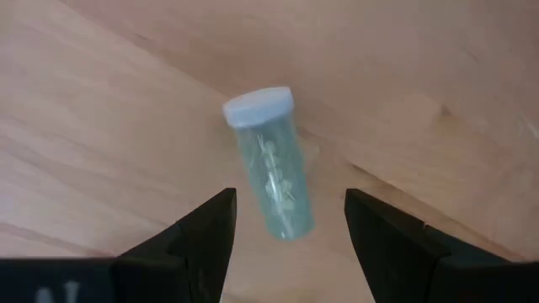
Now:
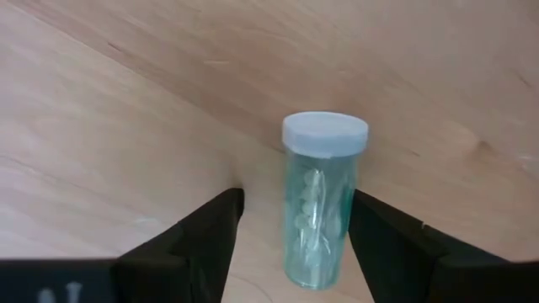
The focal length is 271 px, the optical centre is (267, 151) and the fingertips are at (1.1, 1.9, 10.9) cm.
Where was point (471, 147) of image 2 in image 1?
[435, 114]
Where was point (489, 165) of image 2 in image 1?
[452, 129]
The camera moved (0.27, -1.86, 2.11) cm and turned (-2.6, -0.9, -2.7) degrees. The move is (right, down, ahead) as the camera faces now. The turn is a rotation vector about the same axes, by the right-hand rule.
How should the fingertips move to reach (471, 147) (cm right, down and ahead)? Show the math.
Match in image 1: (435, 114)
Lens distortion: small
Corrected for the turn = (435, 114) rotated by (2.6, 0.9, 2.7) degrees = (444, 109)
Parallax in y = 109 - 147 = -38 px
Pixels from centre = 109 - 151 = -42 px
Depth = (focal length × move down - pixels from centre × move ahead) / parallax = (271 × (-1.86) - (-42) × 2.11) / (-38) = (-504.06 - (-88.62)) / (-38) = -415.44 / (-38) = 10.9 cm
Right of the camera = (x - centre x) × depth / focal length = (471 - 267) × 10.9 / 271 = 8.2 cm
Down from the camera = (y - centre y) × depth / focal length = (147 - 151) × 10.9 / 271 = -0.2 cm
Offset = (right, down, depth) - fingertips = (8.2, -0.2, 10.9) - (1.1, 1.9, 10.9) = (7.1, -2.1, 0.0) cm
Would closing now pinch that exact spot? no
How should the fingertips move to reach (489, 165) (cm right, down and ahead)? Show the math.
Match in image 1: (452, 129)
Lens distortion: small
Corrected for the turn = (452, 129) rotated by (2.6, 0.9, 2.7) degrees = (460, 125)
Parallax in y = 125 - 165 = -40 px
Pixels from centre = 125 - 151 = -26 px
Depth = (focal length × move down - pixels from centre × move ahead) / parallax = (271 × (-1.86) - (-26) × 2.11) / (-40) = (-504.06 - (-54.86)) / (-40) = -449.2 / (-40) = 11.2 cm
Right of the camera = (x - centre x) × depth / focal length = (489 - 267) × 11.2 / 271 = 9.2 cm
Down from the camera = (y - centre y) × depth / focal length = (165 - 151) × 11.2 / 271 = 0.6 cm
Offset = (right, down, depth) - fingertips = (9.2, 0.6, 11.2) - (1.1, 1.9, 10.9) = (8.1, -1.3, 0.3) cm
Would closing now pinch that exact spot? no
